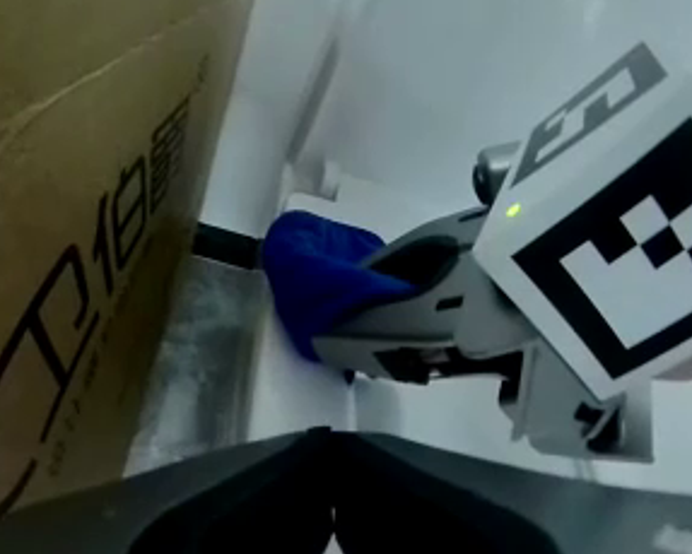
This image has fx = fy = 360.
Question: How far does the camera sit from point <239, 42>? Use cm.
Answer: 39.5

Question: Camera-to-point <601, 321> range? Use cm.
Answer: 8.6

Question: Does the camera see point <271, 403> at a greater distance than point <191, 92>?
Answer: nope

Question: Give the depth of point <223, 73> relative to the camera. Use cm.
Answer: 36.2

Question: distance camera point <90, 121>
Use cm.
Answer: 11.9

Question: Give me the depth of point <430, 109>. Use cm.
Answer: 28.9

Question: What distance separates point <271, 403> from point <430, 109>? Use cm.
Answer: 26.0

